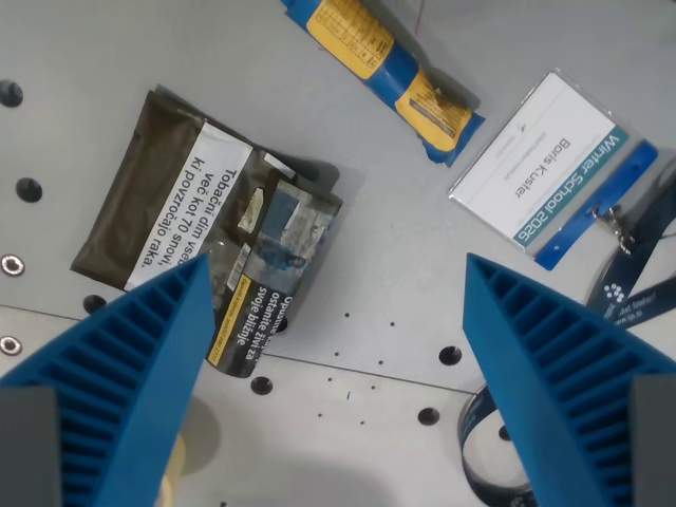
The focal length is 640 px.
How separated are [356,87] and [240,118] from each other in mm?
80

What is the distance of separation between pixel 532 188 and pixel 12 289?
0.388 meters

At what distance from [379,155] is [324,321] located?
0.452 feet

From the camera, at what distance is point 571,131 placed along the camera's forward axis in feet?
1.414

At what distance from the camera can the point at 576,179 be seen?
0.444 meters

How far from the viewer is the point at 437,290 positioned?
1.584 feet

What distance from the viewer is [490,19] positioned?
40.3 centimetres

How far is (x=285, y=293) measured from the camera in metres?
0.443

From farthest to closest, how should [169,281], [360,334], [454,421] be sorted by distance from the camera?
1. [454,421]
2. [360,334]
3. [169,281]

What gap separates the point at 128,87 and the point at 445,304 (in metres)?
0.272

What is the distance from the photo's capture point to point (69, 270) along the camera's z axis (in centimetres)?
47.5

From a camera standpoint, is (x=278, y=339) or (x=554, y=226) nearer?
(x=554, y=226)

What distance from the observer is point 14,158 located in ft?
1.441

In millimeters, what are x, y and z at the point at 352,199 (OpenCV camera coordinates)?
(8, -43, 453)

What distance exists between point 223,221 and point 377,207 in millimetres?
111

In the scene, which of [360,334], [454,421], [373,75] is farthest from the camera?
[454,421]

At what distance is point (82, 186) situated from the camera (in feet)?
1.472

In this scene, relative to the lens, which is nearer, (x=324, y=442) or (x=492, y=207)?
(x=492, y=207)

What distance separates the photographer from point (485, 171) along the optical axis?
44.3 centimetres

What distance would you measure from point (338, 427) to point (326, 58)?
0.975ft

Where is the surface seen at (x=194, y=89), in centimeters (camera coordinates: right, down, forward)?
(-9.6, -11.2, 42.1)

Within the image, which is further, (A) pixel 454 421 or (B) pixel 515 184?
(A) pixel 454 421

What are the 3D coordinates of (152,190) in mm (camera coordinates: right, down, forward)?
(-132, -48, 447)
